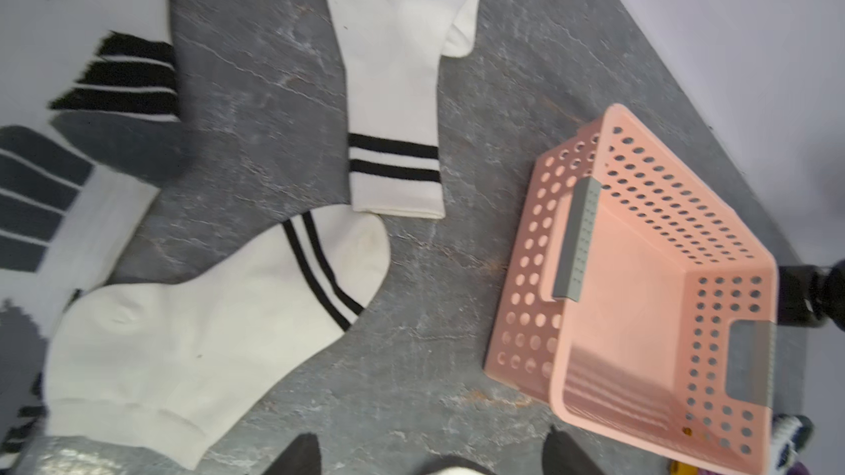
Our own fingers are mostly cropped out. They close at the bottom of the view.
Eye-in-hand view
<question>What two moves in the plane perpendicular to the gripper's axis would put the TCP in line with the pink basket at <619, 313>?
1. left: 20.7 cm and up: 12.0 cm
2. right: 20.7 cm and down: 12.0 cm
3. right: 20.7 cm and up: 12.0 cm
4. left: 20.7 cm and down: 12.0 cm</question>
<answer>2.</answer>
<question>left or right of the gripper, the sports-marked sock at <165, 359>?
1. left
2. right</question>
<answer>1.</answer>
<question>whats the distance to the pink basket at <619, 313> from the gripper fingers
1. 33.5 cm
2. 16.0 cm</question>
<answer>1.</answer>
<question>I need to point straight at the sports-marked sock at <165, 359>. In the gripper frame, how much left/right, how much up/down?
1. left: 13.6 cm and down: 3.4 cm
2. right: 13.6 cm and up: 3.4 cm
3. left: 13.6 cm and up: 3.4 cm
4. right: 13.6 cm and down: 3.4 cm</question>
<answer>1.</answer>
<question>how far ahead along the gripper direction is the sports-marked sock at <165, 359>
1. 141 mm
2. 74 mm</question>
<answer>2.</answer>
